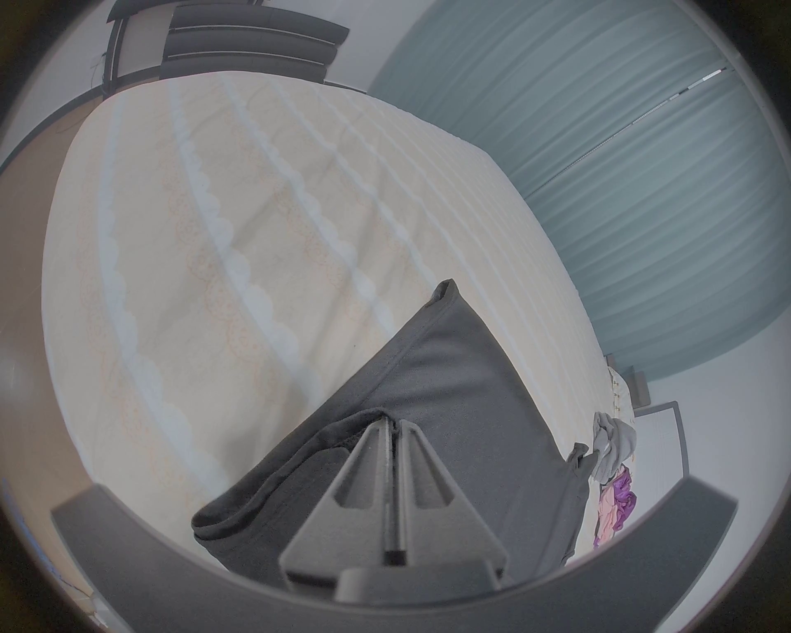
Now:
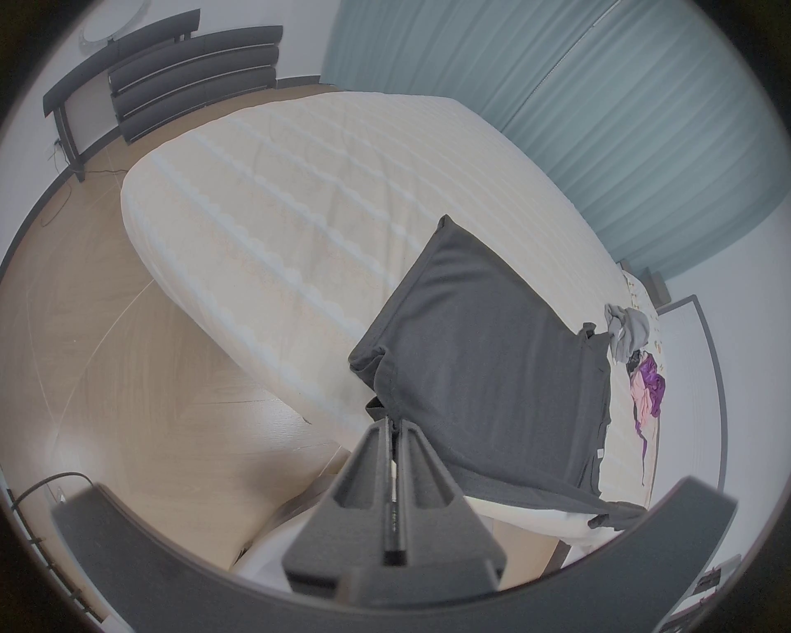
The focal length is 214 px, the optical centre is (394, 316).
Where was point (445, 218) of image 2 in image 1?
[448, 284]
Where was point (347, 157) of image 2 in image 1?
[333, 153]
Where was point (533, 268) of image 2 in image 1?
[540, 374]
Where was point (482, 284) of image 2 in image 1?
[476, 406]
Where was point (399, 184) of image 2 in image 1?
[394, 213]
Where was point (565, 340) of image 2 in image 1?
[556, 472]
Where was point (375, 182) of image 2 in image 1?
[356, 198]
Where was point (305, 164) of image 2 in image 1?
[264, 143]
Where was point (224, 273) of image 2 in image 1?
[64, 288]
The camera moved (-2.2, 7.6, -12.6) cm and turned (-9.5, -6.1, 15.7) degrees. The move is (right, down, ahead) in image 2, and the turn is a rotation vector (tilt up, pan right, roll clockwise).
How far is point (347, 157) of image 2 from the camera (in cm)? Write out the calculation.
In image 1: (333, 153)
Lens distortion: too large to triangulate
Depth ≈ 30.7 cm
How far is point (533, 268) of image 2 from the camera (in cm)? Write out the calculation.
In image 1: (540, 374)
Lens distortion: too large to triangulate
Depth ≈ 39.7 cm
